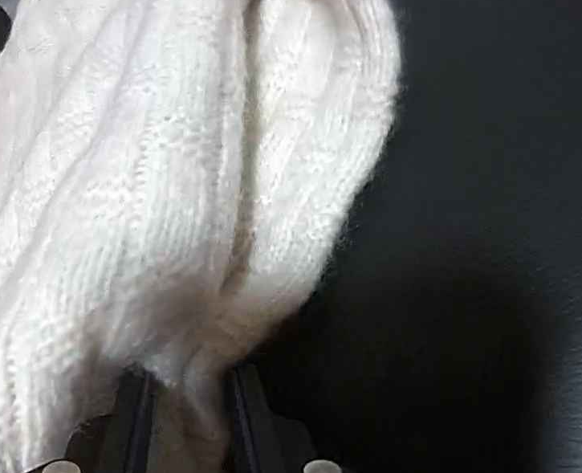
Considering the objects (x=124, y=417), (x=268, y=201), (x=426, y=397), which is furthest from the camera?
(x=268, y=201)

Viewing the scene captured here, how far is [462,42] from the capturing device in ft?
0.456

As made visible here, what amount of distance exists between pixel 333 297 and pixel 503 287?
46 mm

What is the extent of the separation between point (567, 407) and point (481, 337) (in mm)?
28

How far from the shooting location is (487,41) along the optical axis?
134mm

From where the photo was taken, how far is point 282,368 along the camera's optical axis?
13.3cm

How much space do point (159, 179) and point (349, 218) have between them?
0.056 m

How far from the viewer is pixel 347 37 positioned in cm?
14.0

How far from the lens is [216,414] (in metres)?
0.109

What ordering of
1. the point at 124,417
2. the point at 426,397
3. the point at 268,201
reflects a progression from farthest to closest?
the point at 268,201
the point at 426,397
the point at 124,417

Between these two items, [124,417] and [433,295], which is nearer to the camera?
[124,417]

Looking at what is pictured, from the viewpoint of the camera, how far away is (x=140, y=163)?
0.111 m

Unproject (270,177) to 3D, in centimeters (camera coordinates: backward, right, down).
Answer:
(-13.5, -0.5, -1.6)

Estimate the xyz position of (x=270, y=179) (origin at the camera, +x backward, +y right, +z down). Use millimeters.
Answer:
(-134, -5, -15)

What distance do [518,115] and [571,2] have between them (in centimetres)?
4.7

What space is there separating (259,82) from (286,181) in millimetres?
34

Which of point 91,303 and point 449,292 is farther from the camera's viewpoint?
point 449,292

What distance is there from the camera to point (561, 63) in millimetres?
119

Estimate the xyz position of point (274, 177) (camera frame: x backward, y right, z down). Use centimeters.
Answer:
(-13.5, -0.4, -1.6)

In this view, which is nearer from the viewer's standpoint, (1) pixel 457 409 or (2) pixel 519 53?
(1) pixel 457 409

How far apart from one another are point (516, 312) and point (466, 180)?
37 millimetres

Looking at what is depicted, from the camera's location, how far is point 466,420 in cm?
10.4

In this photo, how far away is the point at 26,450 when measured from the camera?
8.4cm
